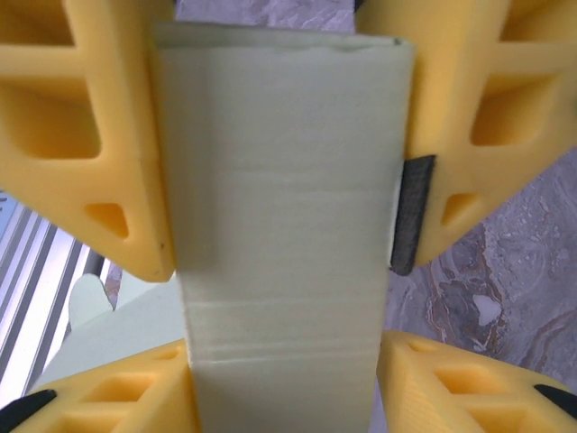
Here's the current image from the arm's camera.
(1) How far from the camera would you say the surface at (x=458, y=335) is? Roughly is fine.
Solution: It's roughly 24 cm from the lens.
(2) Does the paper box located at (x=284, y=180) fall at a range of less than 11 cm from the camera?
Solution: Yes.
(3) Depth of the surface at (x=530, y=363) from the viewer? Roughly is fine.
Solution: Approximately 23 cm.
